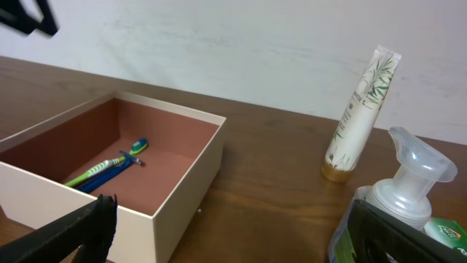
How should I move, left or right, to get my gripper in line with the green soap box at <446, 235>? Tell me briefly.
Right, as far as I can tell.
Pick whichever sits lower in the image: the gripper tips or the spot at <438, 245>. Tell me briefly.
In the image, the spot at <438, 245> appears lower than the gripper tips.
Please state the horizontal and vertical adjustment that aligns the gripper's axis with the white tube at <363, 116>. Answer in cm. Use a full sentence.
Move the gripper 17.7 cm to the right and 4.4 cm down.
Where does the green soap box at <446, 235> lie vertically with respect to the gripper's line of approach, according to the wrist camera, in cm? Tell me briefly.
That's 16.4 cm down, gripper frame.
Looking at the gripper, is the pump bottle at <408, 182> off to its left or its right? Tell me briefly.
That's right.
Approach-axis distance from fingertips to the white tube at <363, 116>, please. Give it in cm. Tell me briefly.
Roughly 22.8 cm.
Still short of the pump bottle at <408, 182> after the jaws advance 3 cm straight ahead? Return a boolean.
true
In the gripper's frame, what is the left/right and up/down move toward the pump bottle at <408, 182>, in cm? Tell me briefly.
Go 13.4 cm to the right and 3.8 cm down.
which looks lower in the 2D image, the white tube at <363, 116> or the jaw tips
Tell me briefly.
In the 2D image, the jaw tips appear lower than the white tube at <363, 116>.
